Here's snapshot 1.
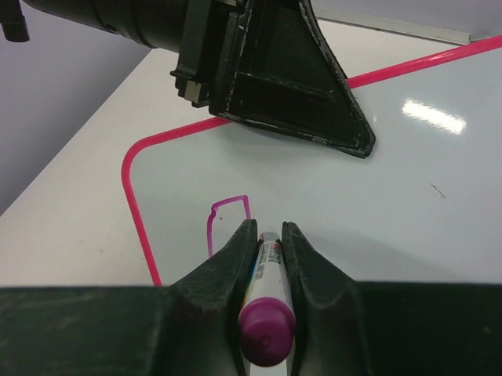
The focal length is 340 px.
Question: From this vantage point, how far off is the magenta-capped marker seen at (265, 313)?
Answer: 74 mm

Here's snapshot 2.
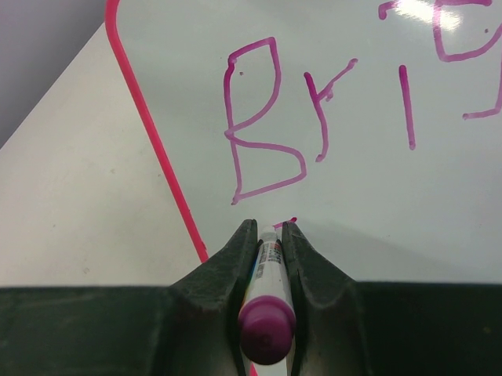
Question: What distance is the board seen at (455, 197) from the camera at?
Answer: 158 mm

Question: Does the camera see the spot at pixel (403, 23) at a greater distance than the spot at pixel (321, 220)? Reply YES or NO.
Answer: NO

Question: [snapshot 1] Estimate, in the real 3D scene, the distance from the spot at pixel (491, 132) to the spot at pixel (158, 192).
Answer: 187 mm

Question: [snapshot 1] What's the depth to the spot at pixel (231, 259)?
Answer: 99 mm

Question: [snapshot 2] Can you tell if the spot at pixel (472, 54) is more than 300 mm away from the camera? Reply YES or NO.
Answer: NO

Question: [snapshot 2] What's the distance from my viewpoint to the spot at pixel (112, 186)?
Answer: 418 mm

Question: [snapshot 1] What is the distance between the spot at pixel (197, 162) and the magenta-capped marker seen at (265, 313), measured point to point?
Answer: 142 mm

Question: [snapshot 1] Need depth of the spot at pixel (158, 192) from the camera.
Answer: 214 mm

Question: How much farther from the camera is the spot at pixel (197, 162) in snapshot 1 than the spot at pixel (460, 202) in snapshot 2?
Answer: 47 mm

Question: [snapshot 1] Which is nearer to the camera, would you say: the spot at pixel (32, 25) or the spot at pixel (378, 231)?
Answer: the spot at pixel (378, 231)

